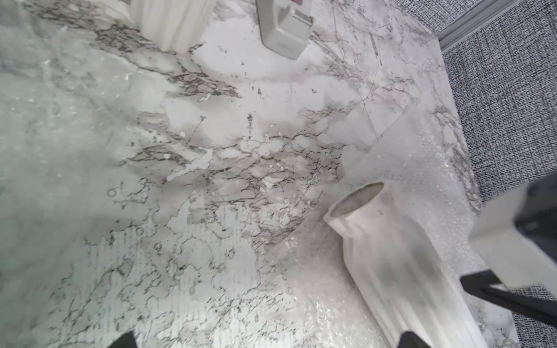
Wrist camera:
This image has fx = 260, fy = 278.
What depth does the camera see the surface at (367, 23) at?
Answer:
approximately 0.472m
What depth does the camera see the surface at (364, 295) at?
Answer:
approximately 0.258m
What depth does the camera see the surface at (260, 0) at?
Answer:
approximately 0.305m
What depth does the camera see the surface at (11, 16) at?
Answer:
approximately 0.163m
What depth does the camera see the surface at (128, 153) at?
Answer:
approximately 0.181m
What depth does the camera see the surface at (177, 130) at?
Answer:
approximately 0.209m
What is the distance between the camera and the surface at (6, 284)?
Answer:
approximately 0.124m
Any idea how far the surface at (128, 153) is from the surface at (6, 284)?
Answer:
approximately 0.096m
